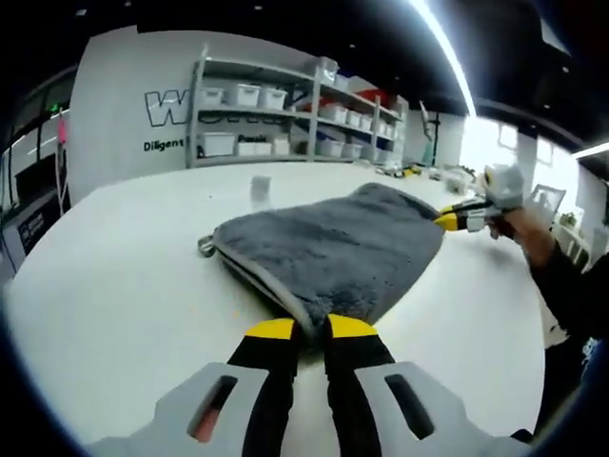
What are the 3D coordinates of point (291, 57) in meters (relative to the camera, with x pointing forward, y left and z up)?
(2.669, 0.295, 3.065)

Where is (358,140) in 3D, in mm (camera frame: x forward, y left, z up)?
(4255, -1158, 2015)

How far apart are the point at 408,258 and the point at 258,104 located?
269.1cm

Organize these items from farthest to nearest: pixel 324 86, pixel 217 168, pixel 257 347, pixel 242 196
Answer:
1. pixel 324 86
2. pixel 217 168
3. pixel 242 196
4. pixel 257 347

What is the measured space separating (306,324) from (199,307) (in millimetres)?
93

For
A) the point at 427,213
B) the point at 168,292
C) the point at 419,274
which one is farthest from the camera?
the point at 427,213

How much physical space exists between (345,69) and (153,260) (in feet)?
16.339

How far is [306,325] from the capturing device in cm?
10.3

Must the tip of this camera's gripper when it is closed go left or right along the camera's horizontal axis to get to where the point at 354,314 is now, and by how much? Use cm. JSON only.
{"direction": "right", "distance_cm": 3.3}

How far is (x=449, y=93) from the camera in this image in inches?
133.01

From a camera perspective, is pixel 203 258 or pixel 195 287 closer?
pixel 195 287

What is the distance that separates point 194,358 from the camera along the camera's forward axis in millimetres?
94

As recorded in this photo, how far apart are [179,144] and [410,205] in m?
3.011

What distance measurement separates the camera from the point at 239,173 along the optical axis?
0.743 meters

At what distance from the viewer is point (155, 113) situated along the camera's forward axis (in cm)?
184.4

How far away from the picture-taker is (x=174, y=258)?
7.53 inches

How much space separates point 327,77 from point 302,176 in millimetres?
2866

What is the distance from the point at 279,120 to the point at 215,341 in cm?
349.7

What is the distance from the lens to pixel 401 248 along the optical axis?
8.44 inches

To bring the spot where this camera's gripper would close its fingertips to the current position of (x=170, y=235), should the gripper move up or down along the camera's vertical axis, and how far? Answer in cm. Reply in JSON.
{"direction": "up", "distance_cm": 3.9}

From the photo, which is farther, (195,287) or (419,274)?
(419,274)

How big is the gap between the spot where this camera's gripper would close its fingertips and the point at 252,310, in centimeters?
4.7

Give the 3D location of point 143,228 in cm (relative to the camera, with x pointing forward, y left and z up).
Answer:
(24.5, 26.5, -0.2)

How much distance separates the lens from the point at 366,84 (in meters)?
3.950

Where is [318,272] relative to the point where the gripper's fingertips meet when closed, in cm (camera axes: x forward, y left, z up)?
(2.1, -1.0, 1.8)

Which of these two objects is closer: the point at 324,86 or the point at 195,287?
the point at 195,287

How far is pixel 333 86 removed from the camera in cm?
261.3
